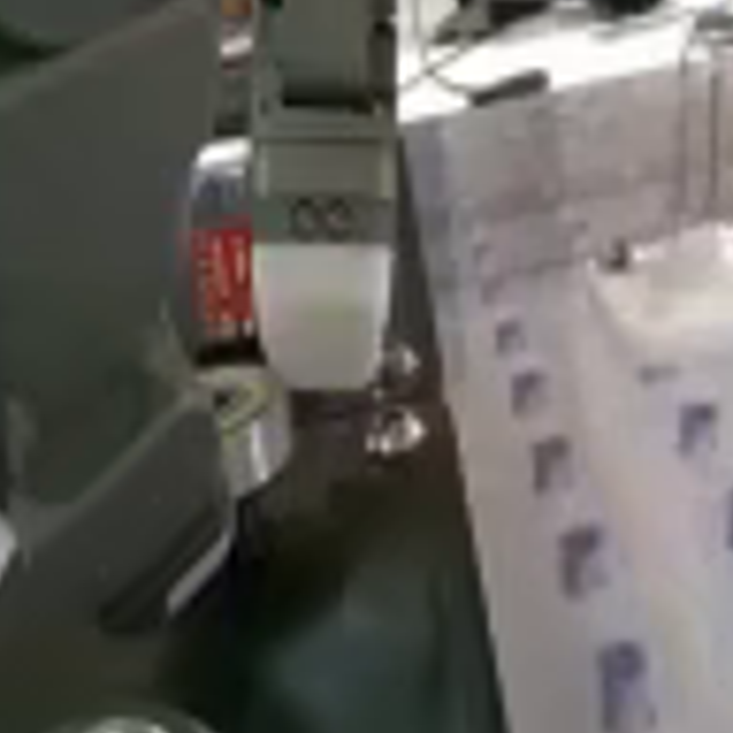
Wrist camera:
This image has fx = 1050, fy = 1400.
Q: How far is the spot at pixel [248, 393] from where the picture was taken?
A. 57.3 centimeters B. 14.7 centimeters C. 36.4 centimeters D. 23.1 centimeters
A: B
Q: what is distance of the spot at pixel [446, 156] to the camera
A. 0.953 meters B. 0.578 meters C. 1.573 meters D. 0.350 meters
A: D
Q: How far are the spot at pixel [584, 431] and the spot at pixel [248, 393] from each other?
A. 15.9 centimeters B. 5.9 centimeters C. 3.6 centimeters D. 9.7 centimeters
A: B
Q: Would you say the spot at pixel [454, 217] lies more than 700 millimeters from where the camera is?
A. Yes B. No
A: B
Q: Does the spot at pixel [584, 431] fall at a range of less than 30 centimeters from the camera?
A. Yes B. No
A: A
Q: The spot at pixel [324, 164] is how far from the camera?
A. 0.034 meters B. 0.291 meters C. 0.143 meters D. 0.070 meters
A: C
